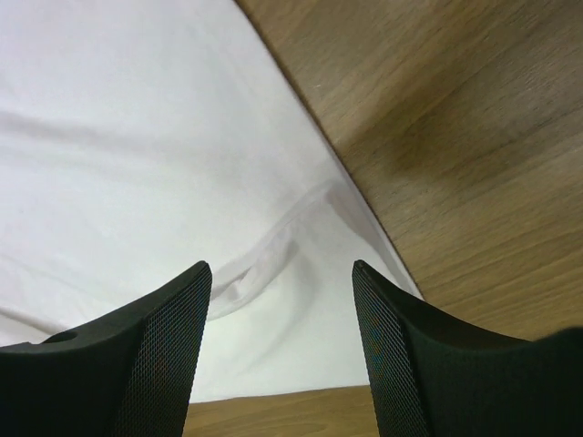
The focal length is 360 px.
Could you estimate how far the surface at (218, 330) is from the camera?
Answer: Close to 296 mm.
For this photo, is the surface at (373, 76) or the surface at (457, 276) closer to the camera?
Answer: Looks like the surface at (373, 76).
Distance of the surface at (295, 251) from the lens?
Answer: The camera is 223 mm from the surface at (295, 251).
